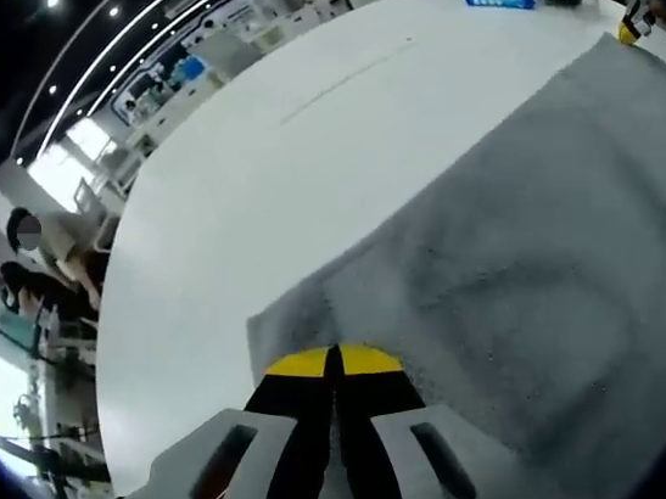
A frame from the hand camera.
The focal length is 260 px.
Input: What distance separates the grey terry towel near (x=515, y=259) from the camera?
Output: 10.3 cm.
Input: What distance separates the white table near (x=295, y=162) from the camera?
Output: 22.4 cm.
Input: What distance separates the spot at (x=441, y=312) from the camera?
Output: 11.1 cm.
Input: What distance separates the spot at (x=333, y=195) from the camera?
Output: 18.1 cm.
Input: What distance separates the spot at (x=285, y=371) from the camera?
Output: 8.9 cm.
Input: What distance separates the spot at (x=203, y=326) from the camera?
Output: 17.6 cm.
